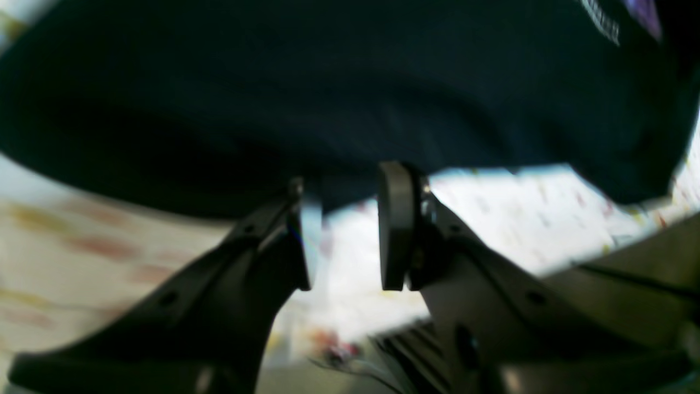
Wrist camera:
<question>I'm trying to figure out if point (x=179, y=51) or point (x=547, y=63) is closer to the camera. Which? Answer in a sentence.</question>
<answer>It's point (x=179, y=51).</answer>
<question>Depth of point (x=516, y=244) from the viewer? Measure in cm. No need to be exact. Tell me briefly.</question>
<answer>Somewhere near 22cm.</answer>
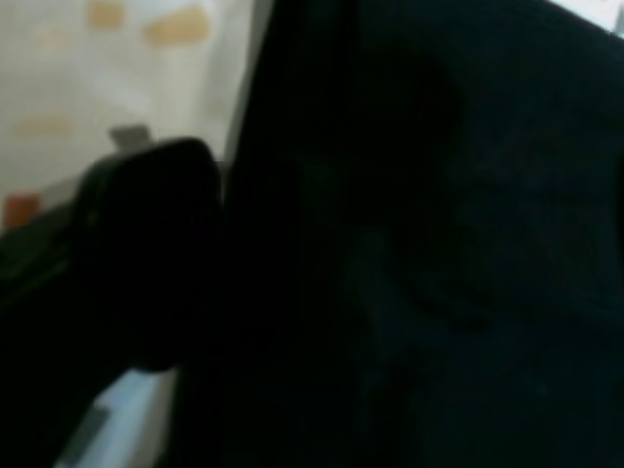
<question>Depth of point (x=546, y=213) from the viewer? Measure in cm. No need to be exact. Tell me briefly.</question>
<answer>Somewhere near 12cm.</answer>
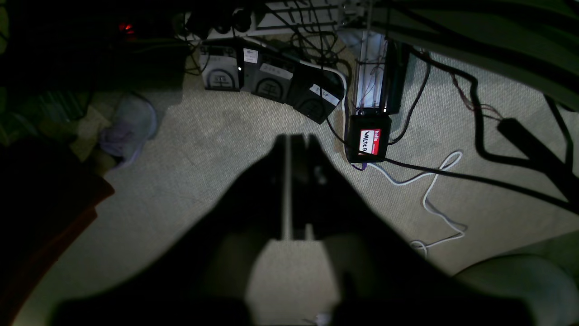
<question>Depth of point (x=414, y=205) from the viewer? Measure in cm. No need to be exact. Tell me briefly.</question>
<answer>Somewhere near 89cm.</answer>
